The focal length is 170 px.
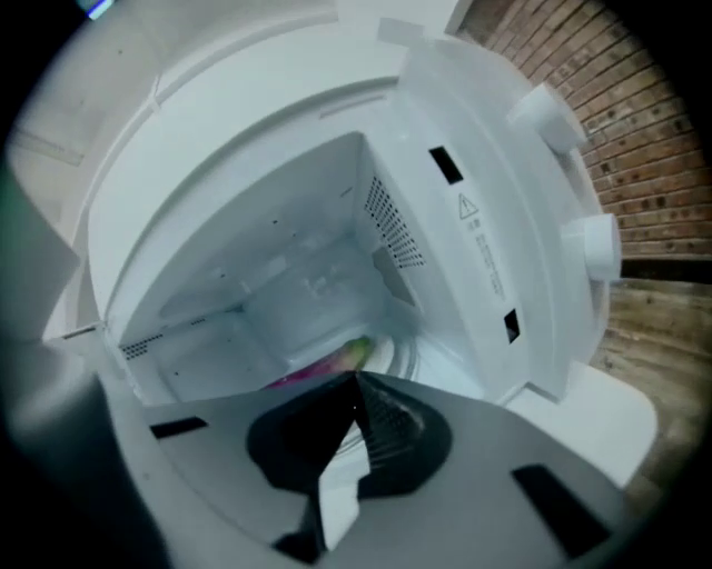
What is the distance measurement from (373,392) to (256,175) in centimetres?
13.4

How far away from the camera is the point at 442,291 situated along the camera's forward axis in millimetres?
102

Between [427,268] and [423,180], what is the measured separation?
5.4 cm

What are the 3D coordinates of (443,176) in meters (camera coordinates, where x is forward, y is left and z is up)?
(0.075, -0.046, 0.058)

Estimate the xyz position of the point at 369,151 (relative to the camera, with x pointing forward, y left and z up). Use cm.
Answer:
(8.1, -0.7, 7.5)

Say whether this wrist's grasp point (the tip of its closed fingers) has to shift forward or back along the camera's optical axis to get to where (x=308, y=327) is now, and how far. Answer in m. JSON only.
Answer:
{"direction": "forward", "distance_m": 0.235}

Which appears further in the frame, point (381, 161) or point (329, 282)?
point (329, 282)

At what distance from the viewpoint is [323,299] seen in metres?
0.33

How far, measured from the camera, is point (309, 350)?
34.4 cm

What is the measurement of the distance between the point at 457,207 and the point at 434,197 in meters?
0.01

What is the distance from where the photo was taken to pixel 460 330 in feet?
0.34

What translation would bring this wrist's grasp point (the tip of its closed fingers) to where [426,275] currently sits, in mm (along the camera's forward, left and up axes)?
(7, -56, 59)

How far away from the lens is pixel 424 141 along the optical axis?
0.07 m

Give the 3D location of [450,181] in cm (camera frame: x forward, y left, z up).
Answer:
(7.6, -5.0, 5.5)

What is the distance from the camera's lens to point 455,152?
72mm

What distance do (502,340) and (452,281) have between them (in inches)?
2.22

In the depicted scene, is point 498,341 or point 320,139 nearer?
point 320,139

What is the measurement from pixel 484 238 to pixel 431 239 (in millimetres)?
31

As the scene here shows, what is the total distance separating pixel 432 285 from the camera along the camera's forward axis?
0.373ft

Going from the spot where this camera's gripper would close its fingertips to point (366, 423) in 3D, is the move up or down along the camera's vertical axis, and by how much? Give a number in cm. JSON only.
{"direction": "down", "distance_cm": 3.7}

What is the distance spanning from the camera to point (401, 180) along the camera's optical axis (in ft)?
0.26

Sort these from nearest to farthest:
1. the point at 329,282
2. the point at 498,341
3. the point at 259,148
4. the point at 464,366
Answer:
the point at 259,148 < the point at 498,341 < the point at 464,366 < the point at 329,282

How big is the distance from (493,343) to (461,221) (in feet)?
0.27

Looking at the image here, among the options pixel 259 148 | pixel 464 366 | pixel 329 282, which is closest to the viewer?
pixel 259 148

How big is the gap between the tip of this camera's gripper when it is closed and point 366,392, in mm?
23

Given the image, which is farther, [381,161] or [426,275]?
[426,275]

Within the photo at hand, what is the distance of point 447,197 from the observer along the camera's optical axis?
78 mm
